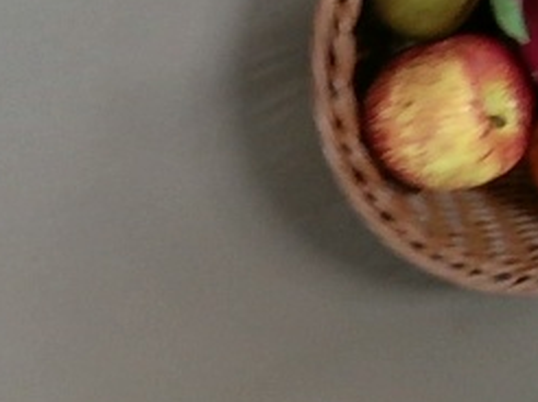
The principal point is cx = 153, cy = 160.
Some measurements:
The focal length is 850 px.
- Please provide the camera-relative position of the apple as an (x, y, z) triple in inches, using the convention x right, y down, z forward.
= (5.1, -0.9, 14.5)
